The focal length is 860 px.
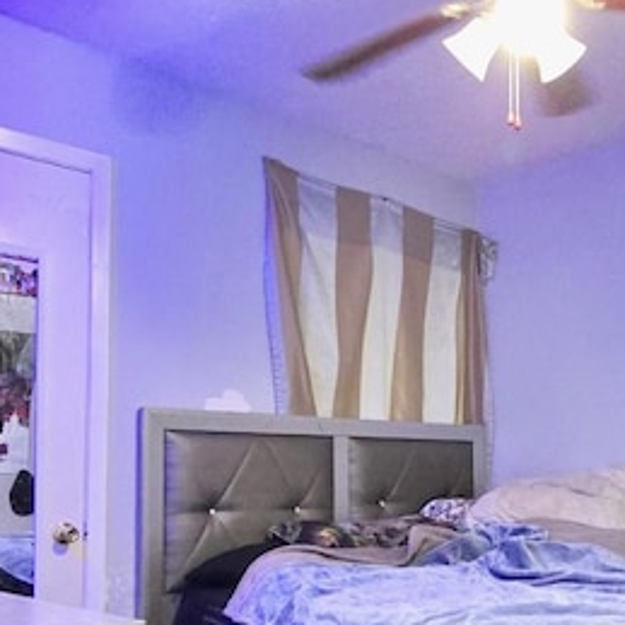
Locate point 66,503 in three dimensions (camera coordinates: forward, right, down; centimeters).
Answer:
(289, -76, 62)

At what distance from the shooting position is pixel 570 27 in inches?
109

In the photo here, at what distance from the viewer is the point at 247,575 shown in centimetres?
254

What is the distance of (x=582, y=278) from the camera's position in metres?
3.75

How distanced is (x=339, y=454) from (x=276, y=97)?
53.9 inches

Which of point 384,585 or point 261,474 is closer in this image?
point 384,585

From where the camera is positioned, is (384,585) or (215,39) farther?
(215,39)

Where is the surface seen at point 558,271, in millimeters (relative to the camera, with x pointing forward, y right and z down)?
(3861, 1124, -186)

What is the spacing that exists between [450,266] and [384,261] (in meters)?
0.38

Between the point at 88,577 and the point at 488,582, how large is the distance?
1.36 meters

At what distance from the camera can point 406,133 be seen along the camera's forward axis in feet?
12.3

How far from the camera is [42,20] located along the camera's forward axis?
10.0 ft

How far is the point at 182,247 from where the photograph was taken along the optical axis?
329 cm

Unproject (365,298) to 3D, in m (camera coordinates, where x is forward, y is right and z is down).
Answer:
(3.70, 0.24, -0.05)

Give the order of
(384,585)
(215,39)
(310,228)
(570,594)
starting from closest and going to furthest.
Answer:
(570,594), (384,585), (215,39), (310,228)

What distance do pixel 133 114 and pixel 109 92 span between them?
10 centimetres

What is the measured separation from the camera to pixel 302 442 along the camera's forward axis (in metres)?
3.35

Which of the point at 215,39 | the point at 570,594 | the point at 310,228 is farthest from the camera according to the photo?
the point at 310,228

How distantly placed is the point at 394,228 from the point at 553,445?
120cm

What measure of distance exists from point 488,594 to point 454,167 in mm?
2472

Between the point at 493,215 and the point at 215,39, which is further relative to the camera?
the point at 493,215

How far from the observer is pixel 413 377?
3.81 metres

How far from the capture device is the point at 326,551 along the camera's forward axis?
105 inches
